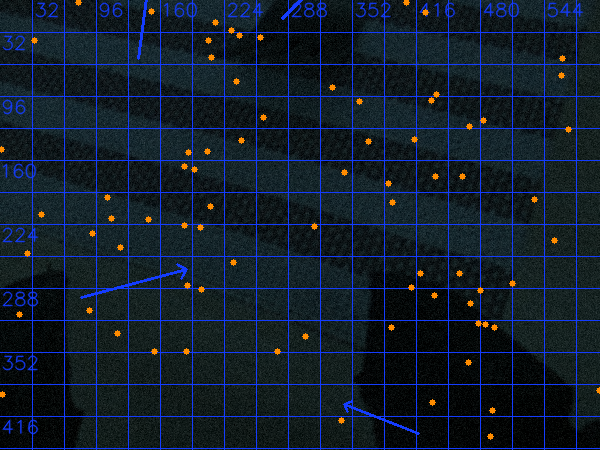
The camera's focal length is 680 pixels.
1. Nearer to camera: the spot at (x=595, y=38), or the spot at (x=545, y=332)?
the spot at (x=545, y=332)
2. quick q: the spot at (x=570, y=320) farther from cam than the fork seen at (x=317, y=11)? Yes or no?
no
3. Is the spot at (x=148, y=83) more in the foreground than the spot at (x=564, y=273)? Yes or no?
no
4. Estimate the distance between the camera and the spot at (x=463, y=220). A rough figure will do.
roughly 149 mm
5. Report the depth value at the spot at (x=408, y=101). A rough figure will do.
roughly 165 mm
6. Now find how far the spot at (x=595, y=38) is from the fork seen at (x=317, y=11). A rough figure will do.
roughly 63 mm
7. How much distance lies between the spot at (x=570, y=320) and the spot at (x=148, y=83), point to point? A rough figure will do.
roughly 106 mm
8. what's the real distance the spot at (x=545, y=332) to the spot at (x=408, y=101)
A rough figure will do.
roughly 60 mm
